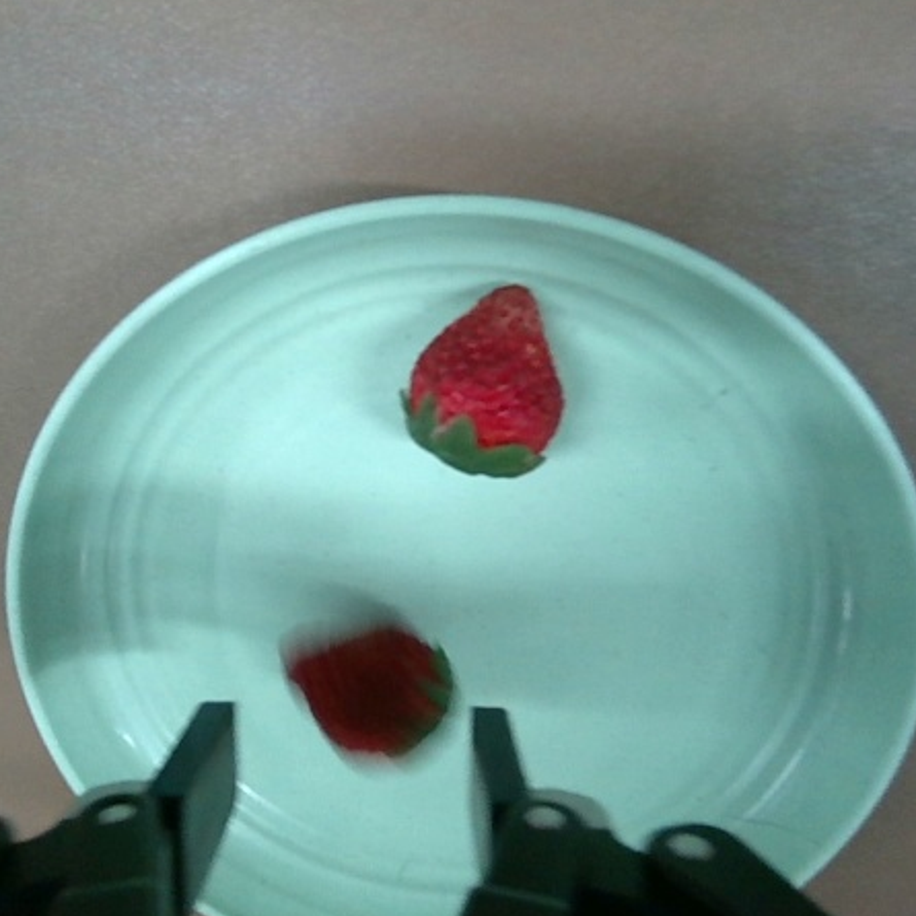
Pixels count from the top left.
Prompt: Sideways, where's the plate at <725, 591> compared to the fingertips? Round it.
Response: right 0.09 m

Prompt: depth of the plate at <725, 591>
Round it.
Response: 0.18 m

